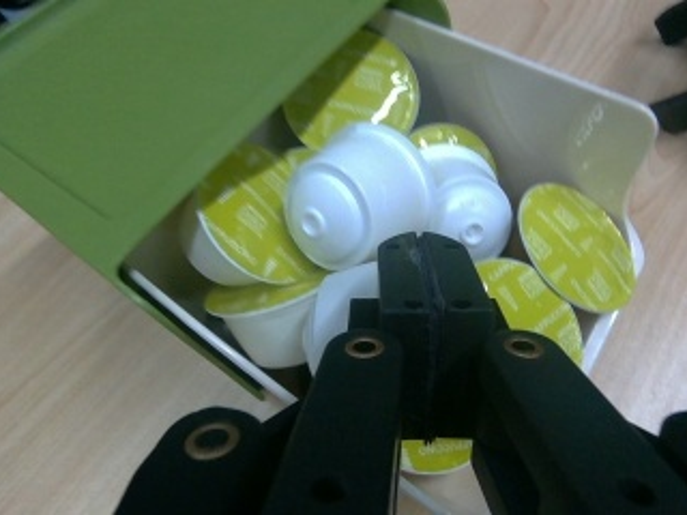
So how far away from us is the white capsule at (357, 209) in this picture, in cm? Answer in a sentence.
The picture puts the white capsule at (357, 209) at a depth of 14.2 cm.
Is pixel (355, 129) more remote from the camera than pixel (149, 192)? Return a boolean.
true
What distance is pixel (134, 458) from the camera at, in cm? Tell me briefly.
The picture puts pixel (134, 458) at a depth of 22.6 cm.
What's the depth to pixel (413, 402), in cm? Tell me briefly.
The camera is separated from pixel (413, 402) by 8.5 cm.
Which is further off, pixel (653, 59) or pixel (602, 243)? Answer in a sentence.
Of the two, pixel (653, 59) and pixel (602, 243), the farther is pixel (653, 59).
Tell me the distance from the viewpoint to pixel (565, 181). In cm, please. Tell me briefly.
The depth of pixel (565, 181) is 18.2 cm.
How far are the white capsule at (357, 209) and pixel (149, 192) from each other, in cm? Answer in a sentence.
A straight line from the white capsule at (357, 209) to pixel (149, 192) would be 5.9 cm long.
